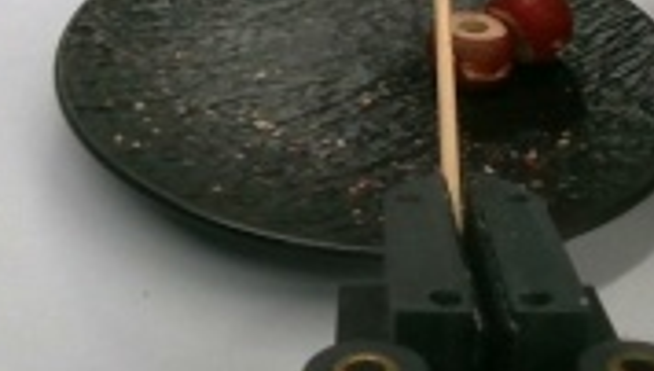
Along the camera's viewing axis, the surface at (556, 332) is 75 mm out.
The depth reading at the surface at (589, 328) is 76 mm.
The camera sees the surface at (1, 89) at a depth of 284 mm.
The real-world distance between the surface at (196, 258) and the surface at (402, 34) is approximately 130 mm.
